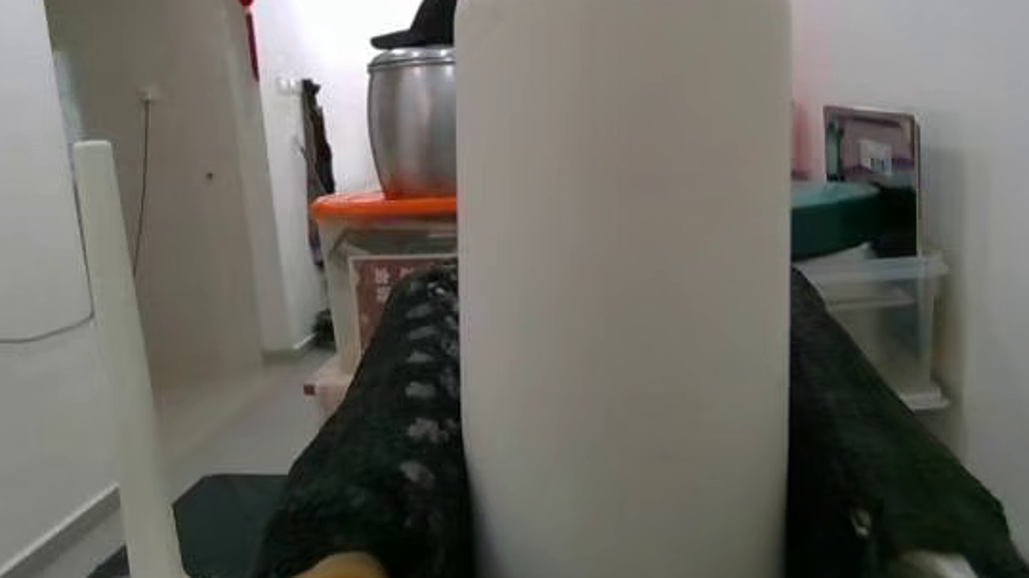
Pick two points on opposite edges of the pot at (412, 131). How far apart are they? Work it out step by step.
Actual span ≈ 23.0 cm
Edges: (412, 48), (412, 197)
Span in the image = 197 − 48 = 149 px
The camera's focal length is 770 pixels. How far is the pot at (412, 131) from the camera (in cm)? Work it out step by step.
Depth = focal length × actual span / span in the image = 770 × 23.0 / 149 = 118.9 cm
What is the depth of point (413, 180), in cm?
118.6
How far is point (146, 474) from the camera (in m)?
0.536
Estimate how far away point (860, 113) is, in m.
0.870
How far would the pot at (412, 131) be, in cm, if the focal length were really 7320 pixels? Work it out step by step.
Depth = focal length × actual span / span in the image = 7320 × 23.0 / 149 = 1129.9 cm
